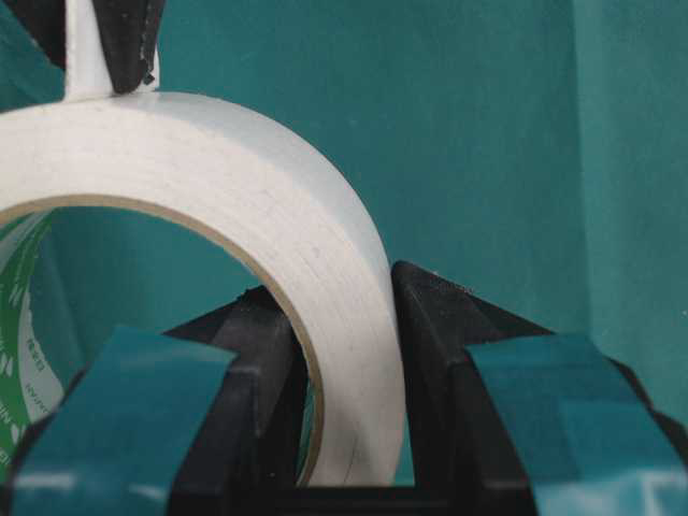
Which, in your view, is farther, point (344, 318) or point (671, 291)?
point (671, 291)

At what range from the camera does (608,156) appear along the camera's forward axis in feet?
0.92

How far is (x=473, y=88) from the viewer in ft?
0.91

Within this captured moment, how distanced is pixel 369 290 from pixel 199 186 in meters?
0.03

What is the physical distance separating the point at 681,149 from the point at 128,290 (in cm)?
23.9

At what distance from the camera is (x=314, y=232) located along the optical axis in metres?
0.11

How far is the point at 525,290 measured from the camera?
297 mm

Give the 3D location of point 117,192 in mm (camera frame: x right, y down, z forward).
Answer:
(-33, -9, 107)

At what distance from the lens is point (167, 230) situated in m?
0.29

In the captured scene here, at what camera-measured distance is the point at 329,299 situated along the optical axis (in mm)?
114

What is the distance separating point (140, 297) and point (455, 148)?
0.15 m

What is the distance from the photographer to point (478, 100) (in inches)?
10.93

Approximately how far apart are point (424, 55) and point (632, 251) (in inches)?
4.76

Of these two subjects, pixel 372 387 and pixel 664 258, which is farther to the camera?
pixel 664 258

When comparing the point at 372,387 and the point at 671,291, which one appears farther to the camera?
the point at 671,291

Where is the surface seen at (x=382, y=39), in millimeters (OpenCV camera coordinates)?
(20, -86, 275)

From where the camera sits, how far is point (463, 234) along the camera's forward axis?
0.29 m

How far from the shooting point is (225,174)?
10.6 cm

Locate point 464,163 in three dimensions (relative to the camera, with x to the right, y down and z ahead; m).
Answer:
(0.055, -0.037, 0.285)

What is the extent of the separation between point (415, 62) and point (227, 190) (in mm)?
189
